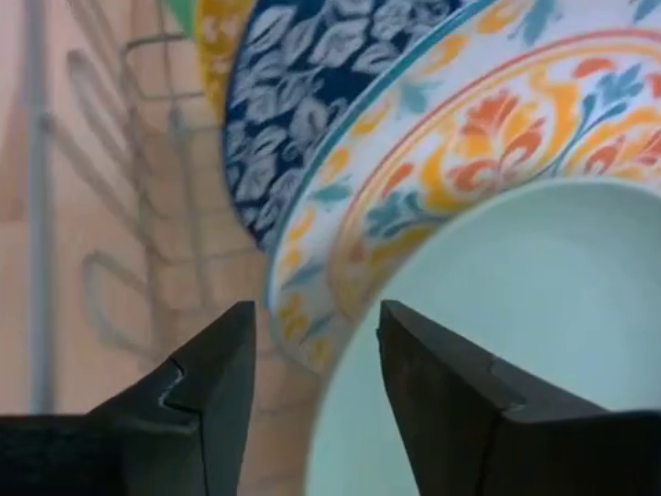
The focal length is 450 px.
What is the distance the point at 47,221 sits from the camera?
0.775ft

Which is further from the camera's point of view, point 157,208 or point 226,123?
point 157,208

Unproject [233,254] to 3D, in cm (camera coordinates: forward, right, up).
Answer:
(25.3, -5.5, -0.3)

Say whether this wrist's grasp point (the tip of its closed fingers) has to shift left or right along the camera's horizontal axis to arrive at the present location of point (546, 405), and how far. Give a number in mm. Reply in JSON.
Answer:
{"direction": "right", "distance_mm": 28}

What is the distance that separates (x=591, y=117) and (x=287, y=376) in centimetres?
17.1

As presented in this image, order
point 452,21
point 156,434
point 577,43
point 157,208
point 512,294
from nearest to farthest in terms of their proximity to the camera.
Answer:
point 156,434
point 452,21
point 577,43
point 512,294
point 157,208

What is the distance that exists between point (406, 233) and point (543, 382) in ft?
0.320

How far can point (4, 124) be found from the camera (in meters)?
0.253

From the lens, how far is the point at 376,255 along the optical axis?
16.6 centimetres

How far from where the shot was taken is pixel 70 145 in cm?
25.8

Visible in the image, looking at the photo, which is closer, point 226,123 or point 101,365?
point 226,123

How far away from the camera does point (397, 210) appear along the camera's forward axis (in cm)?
15.4

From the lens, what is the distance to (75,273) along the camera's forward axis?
22.8cm

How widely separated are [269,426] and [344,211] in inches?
5.08

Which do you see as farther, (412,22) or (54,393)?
(54,393)

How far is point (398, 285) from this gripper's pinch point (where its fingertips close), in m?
0.057

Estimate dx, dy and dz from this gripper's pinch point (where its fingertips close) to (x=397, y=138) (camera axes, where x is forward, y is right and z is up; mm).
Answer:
(21, 18, 49)

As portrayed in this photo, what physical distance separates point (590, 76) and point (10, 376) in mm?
265

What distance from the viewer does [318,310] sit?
0.173 metres

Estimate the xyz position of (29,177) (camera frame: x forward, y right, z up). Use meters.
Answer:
(0.244, -0.174, 0.041)

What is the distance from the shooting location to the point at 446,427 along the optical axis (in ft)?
0.243

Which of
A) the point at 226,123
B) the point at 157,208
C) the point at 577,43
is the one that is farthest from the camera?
the point at 157,208

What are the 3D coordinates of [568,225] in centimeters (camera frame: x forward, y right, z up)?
(18.6, 9.3, 0.9)

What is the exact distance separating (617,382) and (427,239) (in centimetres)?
12.9

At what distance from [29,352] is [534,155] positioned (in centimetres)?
23.8

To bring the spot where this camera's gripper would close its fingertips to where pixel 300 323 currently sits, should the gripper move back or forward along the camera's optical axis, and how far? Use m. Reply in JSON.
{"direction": "forward", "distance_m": 0.064}

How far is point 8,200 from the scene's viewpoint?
23.6cm
